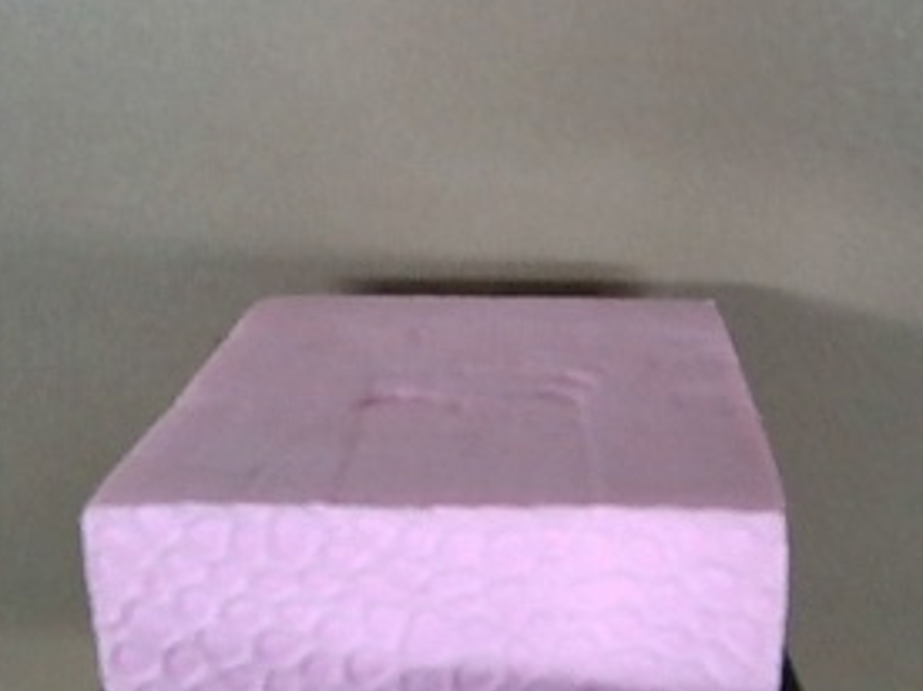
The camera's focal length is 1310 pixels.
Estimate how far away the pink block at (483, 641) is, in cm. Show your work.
Actual size ≈ 5.9 cm
Opposite edges: (97, 636), (778, 645)
Size in pixels = √((778 − 97)² + (645 − 636)²) = 681 px
Distance from the camera = focal length × actual size / size in pixels = 1310 × 5.9 / 681 = 11.3 cm
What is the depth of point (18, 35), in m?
0.181
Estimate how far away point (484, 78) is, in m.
0.181
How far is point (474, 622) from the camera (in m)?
0.112
